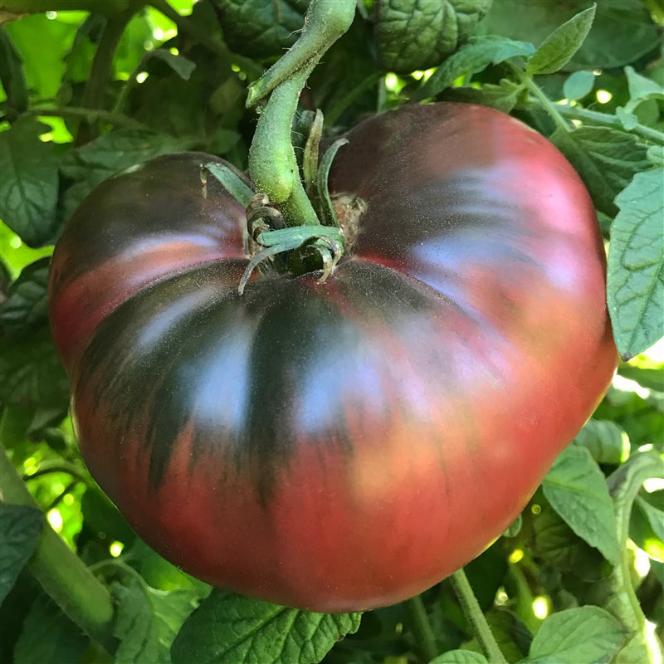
Q1. Test: the large heirloom tomato at <341, 361> width greater than 7.5 centimetres?
A1. Yep

Q2. How wide should I open the fingers to get around the tomato calyx at <279, 226>? (Unit: centimeters)
A2. Just about 3.0 centimetres.

Q3. What's the 3D distance the tomato leaf at <583, 500> to the tomato calyx at <279, 226>? (Unit: centimeters)
A3. Straight line: 10.6 centimetres.

